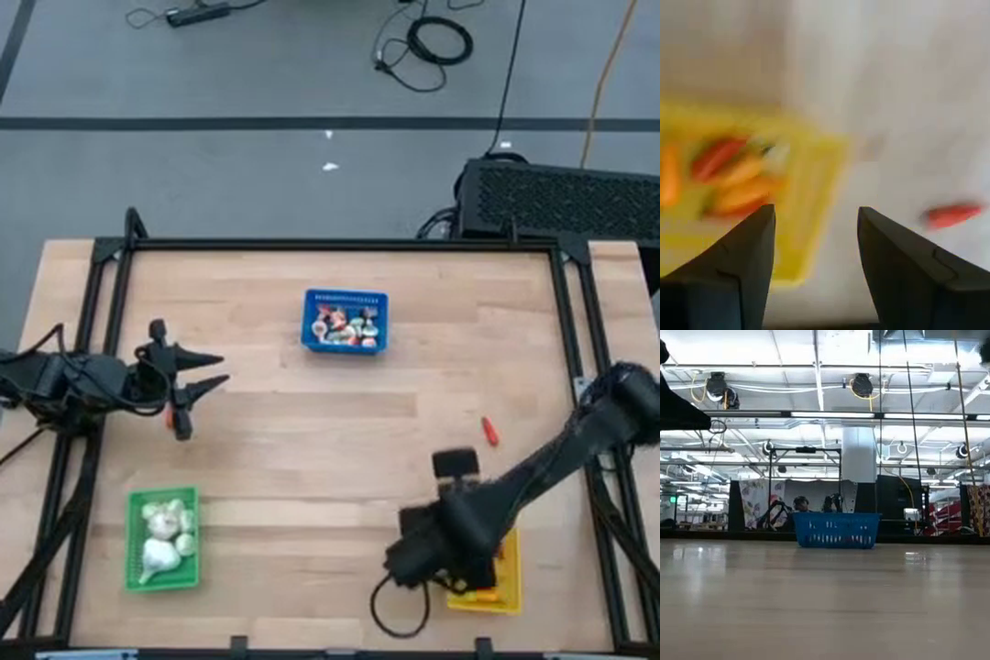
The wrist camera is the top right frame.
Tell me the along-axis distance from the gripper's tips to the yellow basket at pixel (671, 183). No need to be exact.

3 inches.

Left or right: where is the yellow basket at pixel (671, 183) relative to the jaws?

Left.

